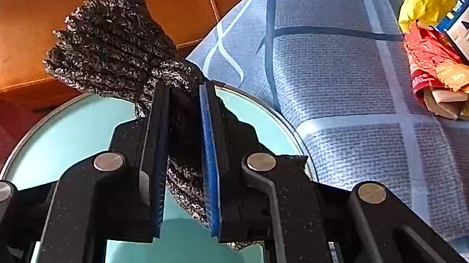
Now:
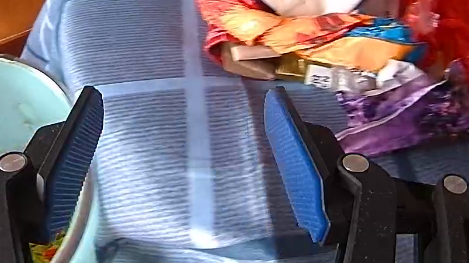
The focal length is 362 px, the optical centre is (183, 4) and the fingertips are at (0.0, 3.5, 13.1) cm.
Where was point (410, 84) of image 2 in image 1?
out of view
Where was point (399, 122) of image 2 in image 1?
out of view
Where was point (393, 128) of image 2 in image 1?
out of view
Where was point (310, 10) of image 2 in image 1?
out of view
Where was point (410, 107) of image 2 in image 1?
out of view
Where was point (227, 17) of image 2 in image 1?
[441, 68]
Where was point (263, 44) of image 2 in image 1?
[464, 91]
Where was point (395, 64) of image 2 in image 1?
out of view
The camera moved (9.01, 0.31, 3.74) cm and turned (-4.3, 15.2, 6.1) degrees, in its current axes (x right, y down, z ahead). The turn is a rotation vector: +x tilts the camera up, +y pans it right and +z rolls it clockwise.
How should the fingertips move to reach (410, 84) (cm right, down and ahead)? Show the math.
Same point in image 1: out of view, so can't triangulate
Estimated depth ~ 13.5 cm
Right of the camera ~ 10.1 cm
Down from the camera ~ 3.6 cm
From the fingertips = (right, down, depth) - fingertips = (10.1, 3.6, 13.5) - (0.0, 3.5, 13.1) = (10.1, 0.1, 0.4) cm
Would closing now pinch that exact spot? no
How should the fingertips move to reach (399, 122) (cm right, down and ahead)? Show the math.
Same point in image 1: out of view, so can't triangulate
Estimated depth ~ 13.6 cm
Right of the camera ~ 9.8 cm
Down from the camera ~ 5.3 cm
From the fingertips = (right, down, depth) - fingertips = (9.8, 5.3, 13.6) - (0.0, 3.5, 13.1) = (9.8, 1.8, 0.5) cm
Would closing now pinch that exact spot? no
